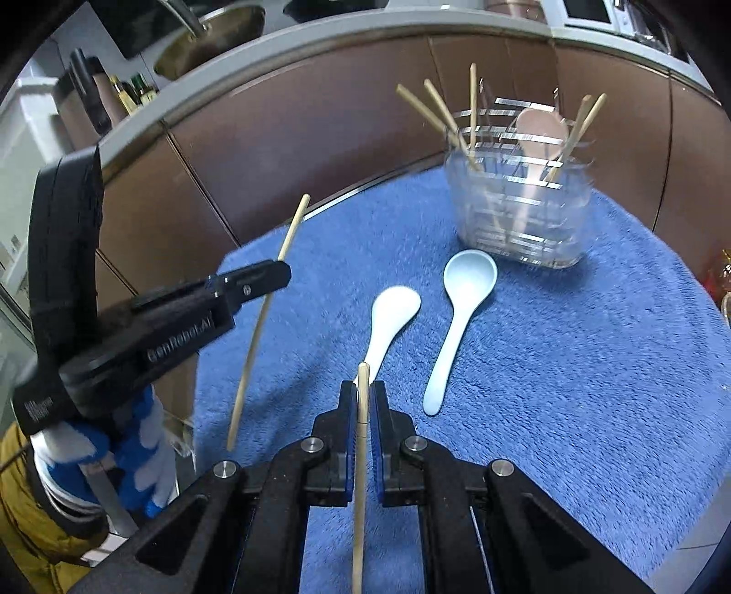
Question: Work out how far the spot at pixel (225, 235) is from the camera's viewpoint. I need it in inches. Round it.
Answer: Close to 20 in.

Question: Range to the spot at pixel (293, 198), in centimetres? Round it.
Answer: 52 cm from the camera.

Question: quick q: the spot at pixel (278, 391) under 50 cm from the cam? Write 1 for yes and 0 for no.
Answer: 1

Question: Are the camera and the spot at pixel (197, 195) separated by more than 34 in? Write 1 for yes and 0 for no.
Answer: 0

